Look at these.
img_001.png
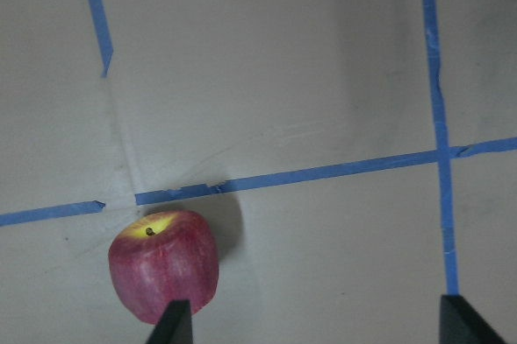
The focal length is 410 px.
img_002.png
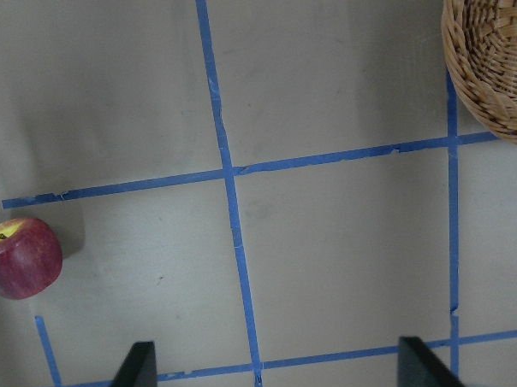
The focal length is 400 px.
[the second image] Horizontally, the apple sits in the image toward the left.
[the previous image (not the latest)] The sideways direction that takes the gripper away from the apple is right.
